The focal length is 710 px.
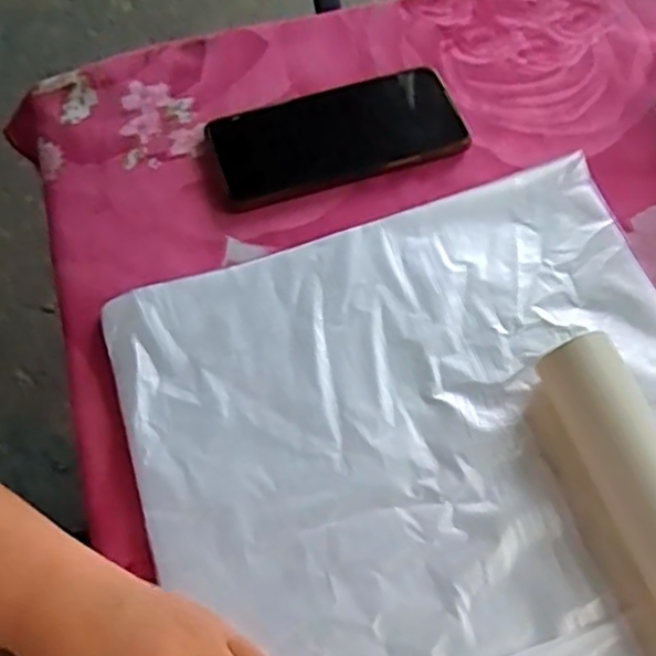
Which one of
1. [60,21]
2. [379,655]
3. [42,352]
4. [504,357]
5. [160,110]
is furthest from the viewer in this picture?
[60,21]

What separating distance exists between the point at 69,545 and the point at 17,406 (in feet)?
2.55

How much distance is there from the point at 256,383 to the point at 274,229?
0.361ft

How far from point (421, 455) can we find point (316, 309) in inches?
4.06

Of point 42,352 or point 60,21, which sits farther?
point 60,21

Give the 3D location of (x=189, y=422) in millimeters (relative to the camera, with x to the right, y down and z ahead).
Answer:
(-74, 51, 379)

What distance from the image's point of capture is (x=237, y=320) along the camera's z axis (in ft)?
1.32

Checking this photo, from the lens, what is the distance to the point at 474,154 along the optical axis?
1.543 ft

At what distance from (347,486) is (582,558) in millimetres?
119

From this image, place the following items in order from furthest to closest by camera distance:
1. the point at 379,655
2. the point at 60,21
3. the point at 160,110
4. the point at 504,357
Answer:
the point at 60,21 → the point at 160,110 → the point at 504,357 → the point at 379,655

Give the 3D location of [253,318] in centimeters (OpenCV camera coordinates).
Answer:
(-4.2, -0.5, 40.2)

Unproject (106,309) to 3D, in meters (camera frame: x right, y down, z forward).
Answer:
(-0.128, -0.010, 0.414)

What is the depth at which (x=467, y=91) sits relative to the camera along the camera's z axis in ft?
1.63

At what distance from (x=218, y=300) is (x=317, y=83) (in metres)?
0.18

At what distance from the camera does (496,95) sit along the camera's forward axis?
0.49 metres

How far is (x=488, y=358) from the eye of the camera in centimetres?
39.1

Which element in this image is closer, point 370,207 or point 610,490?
point 610,490

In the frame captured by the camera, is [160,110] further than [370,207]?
Yes

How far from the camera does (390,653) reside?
31.7 centimetres

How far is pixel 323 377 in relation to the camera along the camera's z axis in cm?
38.7

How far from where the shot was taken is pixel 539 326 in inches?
15.68

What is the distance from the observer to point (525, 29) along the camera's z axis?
1.733 ft

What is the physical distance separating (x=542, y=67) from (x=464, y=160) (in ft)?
0.34
